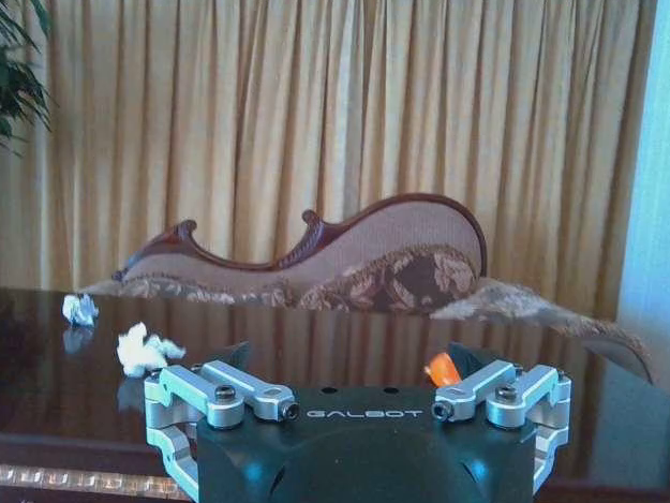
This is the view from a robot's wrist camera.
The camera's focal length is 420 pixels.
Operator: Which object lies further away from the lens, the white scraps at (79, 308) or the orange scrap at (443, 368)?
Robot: The white scraps.
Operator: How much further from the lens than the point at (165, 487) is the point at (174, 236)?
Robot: About 1.61 meters.
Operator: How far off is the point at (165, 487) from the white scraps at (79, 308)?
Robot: About 0.36 meters.
